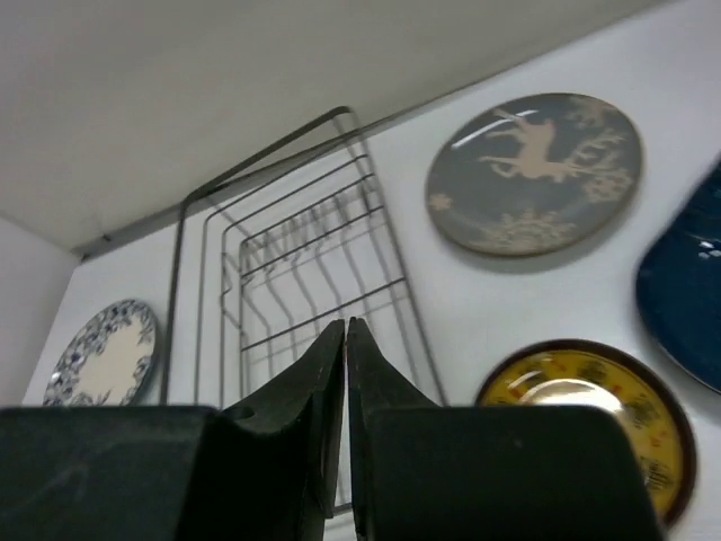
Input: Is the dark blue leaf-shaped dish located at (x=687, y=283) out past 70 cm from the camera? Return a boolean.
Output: False
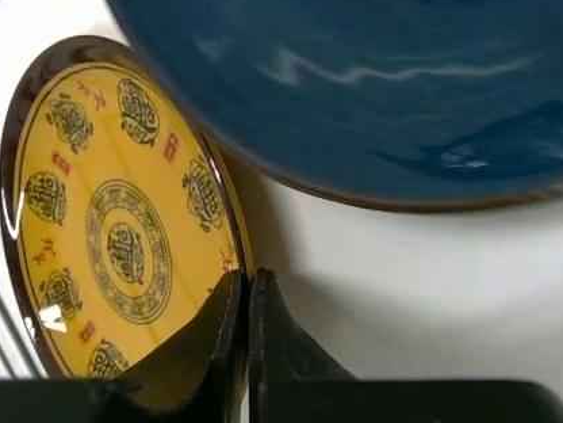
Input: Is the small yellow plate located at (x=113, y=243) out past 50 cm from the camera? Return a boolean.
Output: False
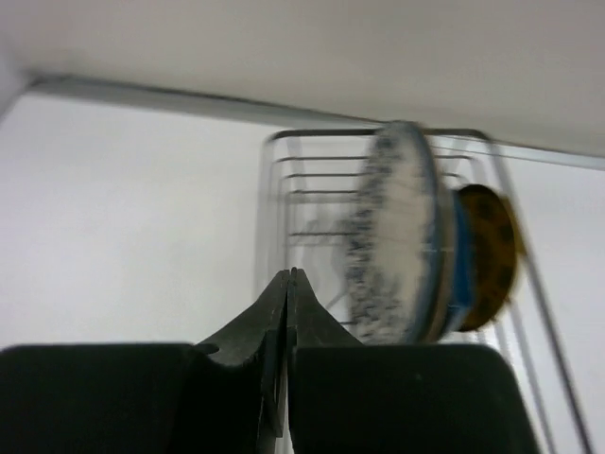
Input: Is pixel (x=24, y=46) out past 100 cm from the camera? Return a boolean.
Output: False
